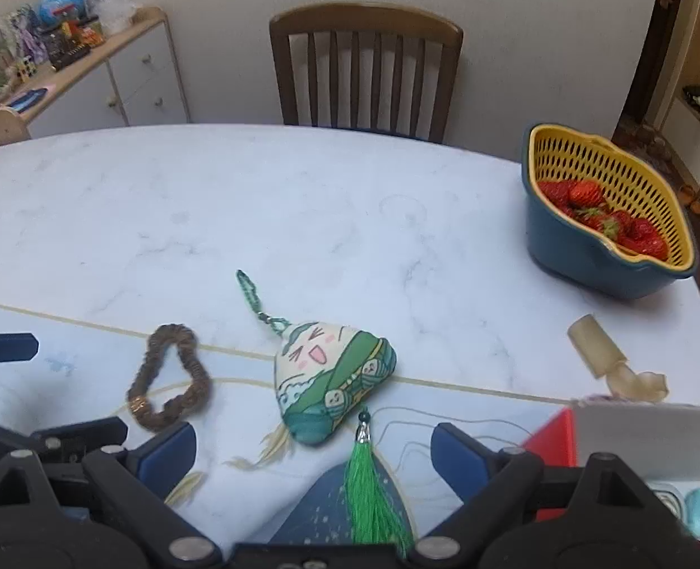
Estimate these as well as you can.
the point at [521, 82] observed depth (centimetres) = 91.6
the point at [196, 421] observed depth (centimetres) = 24.5
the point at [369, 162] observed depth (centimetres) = 42.4
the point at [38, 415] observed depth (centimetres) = 23.9
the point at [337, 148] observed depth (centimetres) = 44.0
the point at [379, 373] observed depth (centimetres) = 24.7
